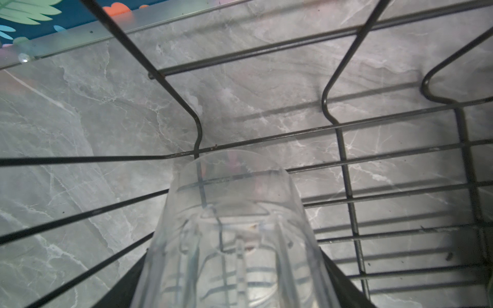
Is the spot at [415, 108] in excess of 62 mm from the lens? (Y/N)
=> Y
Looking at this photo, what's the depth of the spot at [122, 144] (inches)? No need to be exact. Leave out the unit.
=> 7
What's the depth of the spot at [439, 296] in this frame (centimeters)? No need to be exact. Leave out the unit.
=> 14
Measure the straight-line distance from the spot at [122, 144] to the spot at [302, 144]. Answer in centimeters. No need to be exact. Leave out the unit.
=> 17
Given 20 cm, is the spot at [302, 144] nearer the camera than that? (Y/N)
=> Y
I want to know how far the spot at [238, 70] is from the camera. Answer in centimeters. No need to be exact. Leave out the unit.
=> 16
